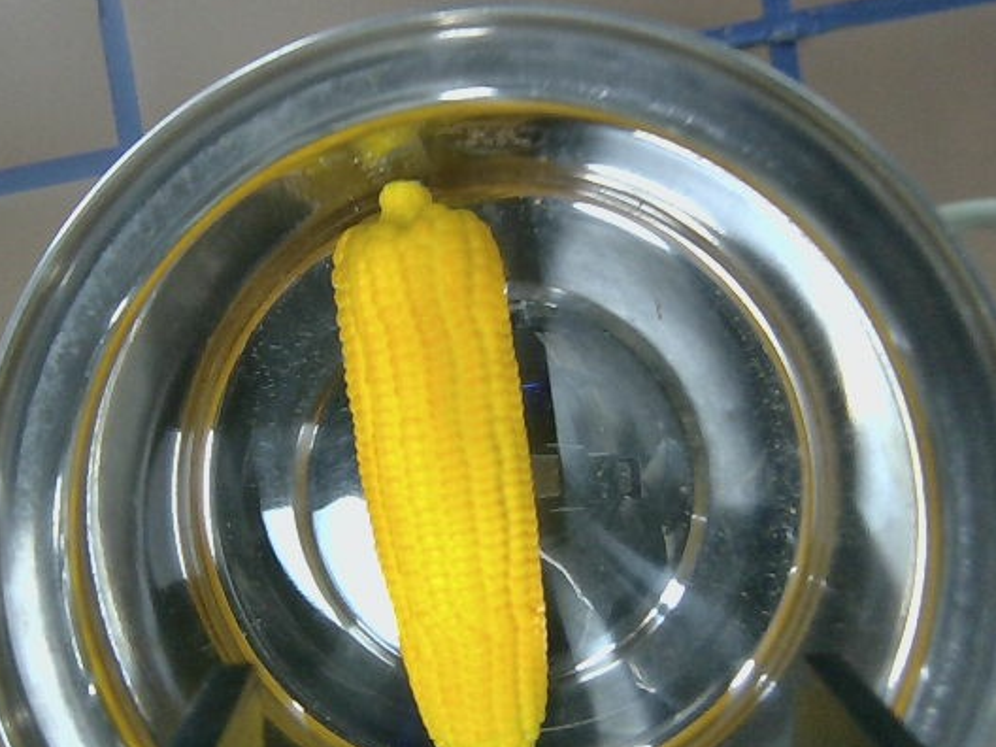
Q1. Which side of the fingers is the bright yellow toy corn cob at 421,285 on, and how far over?
(A) left 0.8 in (B) right 0.8 in
A1. A

Q2. how far up or down should you move the gripper, in its own frame, to line up on the bright yellow toy corn cob at 421,285?
(A) down 2.7 in (B) up 2.7 in
A2. B

Q3. How much more must the gripper move forward for its fingers to be level with the bright yellow toy corn cob at 421,285?
(A) 1.9 in (B) 3.0 in
A3. B

